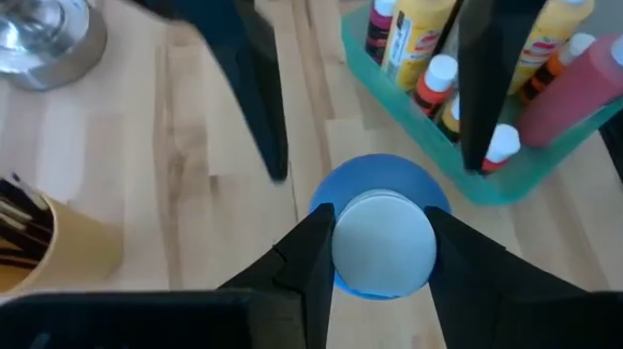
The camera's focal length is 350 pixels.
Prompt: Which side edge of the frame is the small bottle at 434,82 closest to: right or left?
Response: Right

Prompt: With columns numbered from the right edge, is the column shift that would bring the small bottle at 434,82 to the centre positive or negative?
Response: Positive

